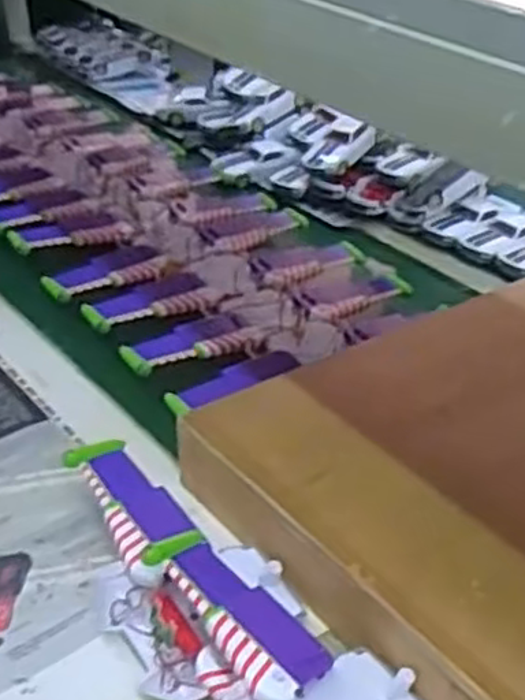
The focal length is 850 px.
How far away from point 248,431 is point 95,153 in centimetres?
65.9

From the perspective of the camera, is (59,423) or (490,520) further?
(59,423)

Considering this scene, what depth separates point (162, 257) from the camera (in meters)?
0.90

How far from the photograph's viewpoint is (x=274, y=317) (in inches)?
31.16

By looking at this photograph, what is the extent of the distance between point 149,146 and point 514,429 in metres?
0.75

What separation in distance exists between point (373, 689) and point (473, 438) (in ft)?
0.65

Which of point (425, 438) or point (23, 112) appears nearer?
point (425, 438)

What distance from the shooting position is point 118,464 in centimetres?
58.0

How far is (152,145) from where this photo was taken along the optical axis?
117.9cm

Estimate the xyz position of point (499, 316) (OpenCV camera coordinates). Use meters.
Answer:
(0.207, -0.028, 0.730)

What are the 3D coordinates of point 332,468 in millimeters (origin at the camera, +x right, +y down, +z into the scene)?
(46, 78, 545)

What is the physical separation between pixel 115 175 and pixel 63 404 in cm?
44.0

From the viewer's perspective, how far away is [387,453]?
0.56m

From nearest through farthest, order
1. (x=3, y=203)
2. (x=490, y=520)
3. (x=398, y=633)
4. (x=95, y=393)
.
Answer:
(x=398, y=633), (x=490, y=520), (x=95, y=393), (x=3, y=203)

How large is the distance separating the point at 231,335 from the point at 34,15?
3.812 ft

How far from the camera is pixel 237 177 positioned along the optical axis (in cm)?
111.8

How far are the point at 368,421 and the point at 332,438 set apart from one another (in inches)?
1.27

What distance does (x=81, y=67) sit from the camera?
1516mm

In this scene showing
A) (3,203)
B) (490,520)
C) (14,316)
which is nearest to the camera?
(490,520)

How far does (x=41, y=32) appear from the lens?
5.439 feet

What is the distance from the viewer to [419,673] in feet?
1.45

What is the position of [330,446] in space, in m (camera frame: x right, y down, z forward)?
(0.046, 0.066, 0.565)
